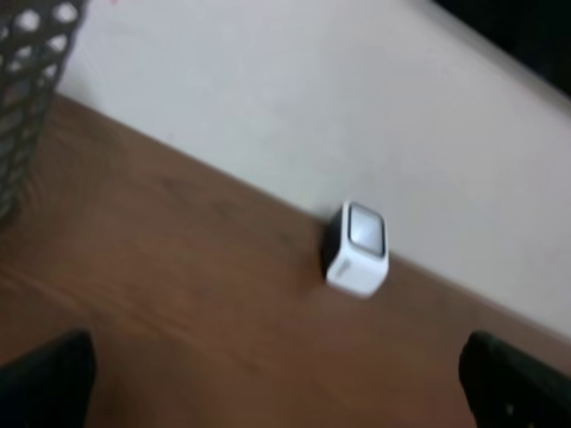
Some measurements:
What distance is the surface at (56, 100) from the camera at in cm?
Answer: ~56.8 centimetres
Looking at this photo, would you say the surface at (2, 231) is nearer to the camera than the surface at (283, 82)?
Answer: yes
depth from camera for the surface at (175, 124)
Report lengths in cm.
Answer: ~62.2 centimetres
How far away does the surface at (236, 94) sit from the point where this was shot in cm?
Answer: ~59.5 centimetres
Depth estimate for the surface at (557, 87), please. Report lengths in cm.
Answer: ~60.3 centimetres
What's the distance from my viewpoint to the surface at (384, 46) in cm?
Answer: ~55.9 centimetres
